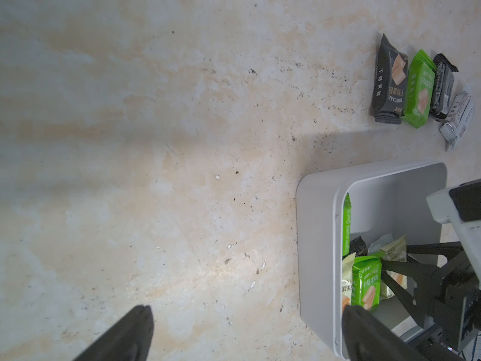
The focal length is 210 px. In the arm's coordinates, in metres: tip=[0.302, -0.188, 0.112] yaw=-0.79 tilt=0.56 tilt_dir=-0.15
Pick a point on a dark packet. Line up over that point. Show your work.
Dark packet: at (445, 68)
Going straight down, the gripper lands at: (187, 234)
Gap right in the picture ≈ 0.368 m
Gap up in the picture ≈ 0.181 m
Picture right, in the arm's axes = (cos(yaw), sin(yaw)) = (cos(-0.79), sin(-0.79)) = (0.704, -0.710)
Picture up, in the arm's axes = (-sin(yaw), cos(yaw)) = (0.710, 0.704)
Move = gap right * picture right + gap up * picture up = 0.368 * (0.704, -0.710) + 0.181 * (0.710, 0.704) = (0.388, -0.134) m
New position = tip + move = (0.302, -0.188) + (0.388, -0.134) = (0.690, -0.322) m
Length of the move = sqrt(0.388^2 + (-0.134)^2) = 0.410 m
Lined up before moving (within 0.02 m)? 0.410 >= 0.02, so no
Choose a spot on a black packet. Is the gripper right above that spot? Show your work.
Black packet: at (390, 85)
Going straight down, the gripper lands at: (187, 234)
Gap right in the picture ≈ 0.242 m
Gap up in the picture ≈ 0.143 m
Picture right, in the arm's axes = (cos(yaw), sin(yaw)) = (cos(-0.79), sin(-0.79)) = (0.704, -0.710)
Picture up, in the arm's axes = (-sin(yaw), cos(yaw)) = (0.710, 0.704)
Move = gap right * picture right + gap up * picture up = 0.242 * (0.704, -0.710) + 0.143 * (0.710, 0.704) = (0.272, -0.071) m
New position = tip + move = (0.302, -0.188) + (0.272, -0.071) = (0.574, -0.259) m
Length of the move = sqrt(0.272^2 + (-0.071)^2) = 0.281 m
Lined up (within 0.02 m)? 0.281 >= 0.02, so no
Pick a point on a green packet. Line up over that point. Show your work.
Green packet: at (423, 68)
Going straight down, the gripper lands at: (187, 234)
Gap right in the picture ≈ 0.306 m
Gap up in the picture ≈ 0.171 m
Picture right, in the arm's axes = (cos(yaw), sin(yaw)) = (cos(-0.79), sin(-0.79)) = (0.704, -0.710)
Picture up, in the arm's axes = (-sin(yaw), cos(yaw)) = (0.710, 0.704)
Move = gap right * picture right + gap up * picture up = 0.306 * (0.704, -0.710) + 0.171 * (0.710, 0.704) = (0.337, -0.097) m
New position = tip + move = (0.302, -0.188) + (0.337, -0.097) = (0.639, -0.285) m
Length of the move = sqrt(0.337^2 + (-0.097)^2) = 0.351 m
Lined up before moving (within 0.02 m)? 0.351 >= 0.02, so no
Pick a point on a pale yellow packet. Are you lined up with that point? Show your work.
Pale yellow packet: at (347, 262)
Going straight down, the gripper lands at: (187, 234)
Gap right in the picture ≈ 0.171 m
Gap up in the picture ≈ -0.047 m
Picture right, in the arm's axes = (cos(yaw), sin(yaw)) = (cos(-0.79), sin(-0.79)) = (0.704, -0.710)
Picture up, in the arm's axes = (-sin(yaw), cos(yaw)) = (0.710, 0.704)
Move = gap right * picture right + gap up * picture up = 0.171 * (0.704, -0.710) + (-0.047) * (0.710, 0.704) = (0.087, -0.154) m
New position = tip + move = (0.302, -0.188) + (0.087, -0.154) = (0.389, -0.342) m
Length of the move = sqrt(0.087^2 + (-0.154)^2) = 0.177 m
Lined up (within 0.02 m)? 0.177 >= 0.02, so no
